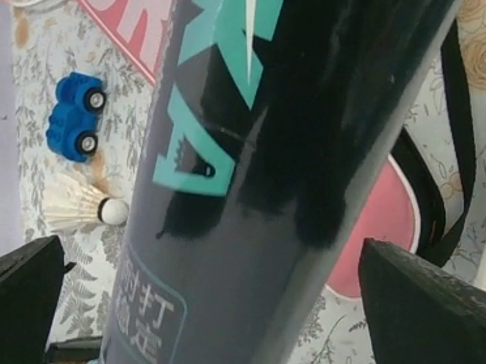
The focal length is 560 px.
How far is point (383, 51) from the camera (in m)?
0.110
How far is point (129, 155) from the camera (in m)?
0.582
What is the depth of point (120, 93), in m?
0.598
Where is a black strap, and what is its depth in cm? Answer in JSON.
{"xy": [442, 249], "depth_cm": 34.3}
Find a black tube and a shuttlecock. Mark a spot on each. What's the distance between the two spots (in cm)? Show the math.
Black tube: at (272, 136), depth ≈ 11.9 cm
Shuttlecock: at (80, 205), depth ≈ 57.3 cm
Gap across the image ≈ 15.3 cm
Depth gap = 57.3 − 11.9 = 45.4 cm
Distance = √(gap across the image² + depth gap²) = √(15.3² + 45.4²) = 47.9 cm
